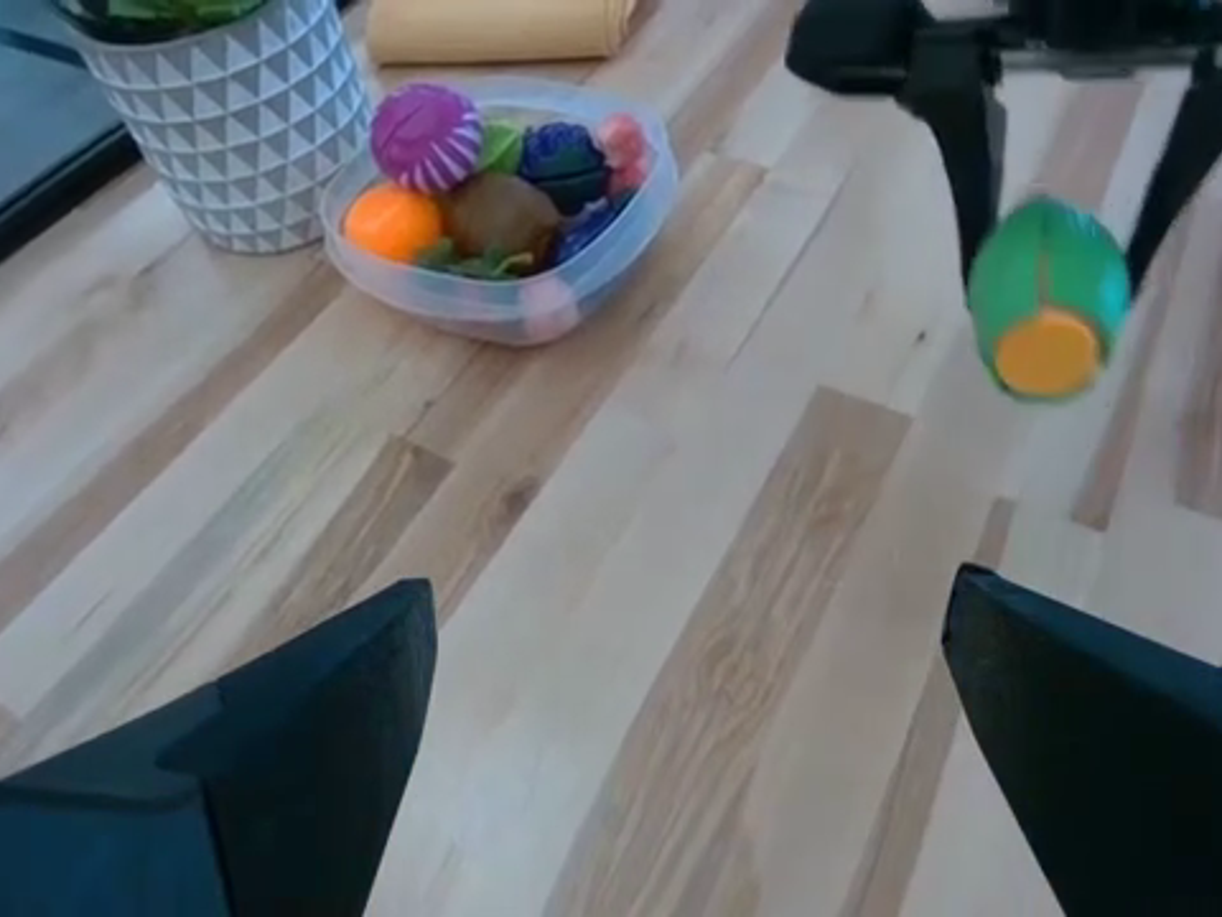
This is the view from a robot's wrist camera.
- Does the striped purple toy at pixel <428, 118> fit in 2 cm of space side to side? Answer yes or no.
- No
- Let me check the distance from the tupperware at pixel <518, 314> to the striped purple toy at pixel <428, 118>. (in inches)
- Approx. 4 in
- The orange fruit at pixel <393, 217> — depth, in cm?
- Approx. 42 cm
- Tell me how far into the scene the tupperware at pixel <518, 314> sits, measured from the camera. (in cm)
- Approx. 39 cm
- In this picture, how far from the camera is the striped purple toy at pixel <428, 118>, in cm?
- Approx. 40 cm
